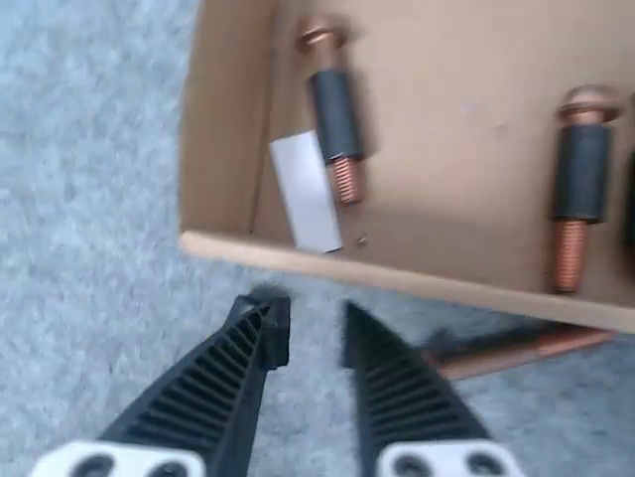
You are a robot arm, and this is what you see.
Input: Can you tell how far point (x=71, y=175) is from the camera? A rough figure will do. Don't use digits.
Output: one hundred ninety-eight millimetres
Input: How far from the camera would you say point (x=372, y=320) is? A rough figure will do. Don't use digits.
Output: one hundred nineteen millimetres
Input: Give the 3D distance separating the white label at (x=305, y=195) and point (x=372, y=320). A rough figure will do. Don't use digits.
Output: seventy-seven millimetres
Input: Camera distance of the white label at (x=305, y=195)? A rough figure will do. Don't use digits.
Output: one hundred eighty-two millimetres
Input: What's the camera's distance to point (x=165, y=128)? A rough figure will do. Don't use digits.
Output: one hundred ninety-five millimetres
Input: Estimate the extra distance from the camera to point (x=41, y=72) compared with point (x=387, y=317). A rough figure will do. Don't use digits.
Output: twenty-seven millimetres
